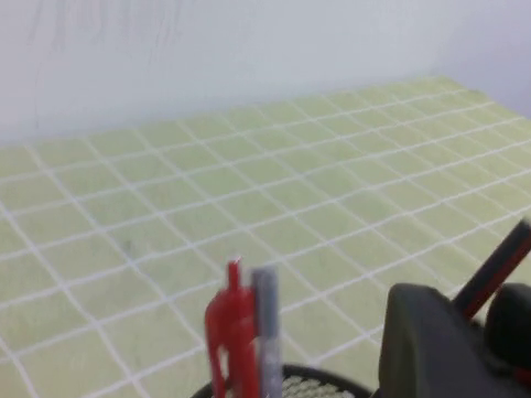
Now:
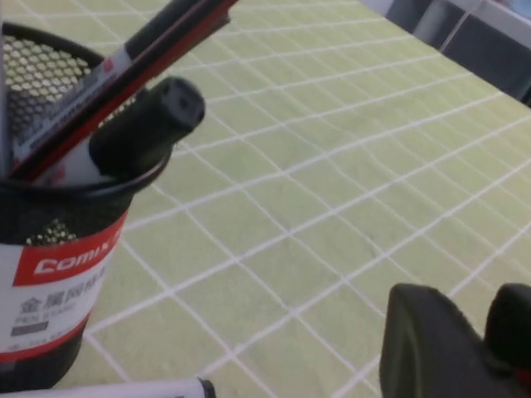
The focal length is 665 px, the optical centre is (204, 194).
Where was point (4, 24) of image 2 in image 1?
[283, 366]
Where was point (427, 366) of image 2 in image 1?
on the gripper
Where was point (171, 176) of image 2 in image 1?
out of view
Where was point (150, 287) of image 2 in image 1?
out of view
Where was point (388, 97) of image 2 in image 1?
out of view
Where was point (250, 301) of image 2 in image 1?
out of view
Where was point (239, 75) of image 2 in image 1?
[451, 259]
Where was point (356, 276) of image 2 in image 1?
out of view
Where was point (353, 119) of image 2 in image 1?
out of view
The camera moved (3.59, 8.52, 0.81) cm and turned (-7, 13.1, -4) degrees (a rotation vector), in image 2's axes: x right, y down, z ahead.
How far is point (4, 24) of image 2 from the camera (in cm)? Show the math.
Same point in image 1: (283, 366)
Lens distortion: small
With the camera's turn undone = (283, 366) rotated by (7, -13.1, 4) degrees = (121, 281)
Parallax in y = 281 - 24 = 257 px
Pixels from centre = 281 - 194 = 87 px
Depth = (focal length * move down - pixels from centre * move ahead) / parallax = (665 * 8.52 - 87 * 0.81) / 257 = (5665.8 - 70.47) / 257 = 5595.33 / 257 = 21.8 cm
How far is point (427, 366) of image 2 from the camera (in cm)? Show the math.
Same point in image 1: it moves with the camera, so can't triangulate
Estimated depth: about 8.6 cm
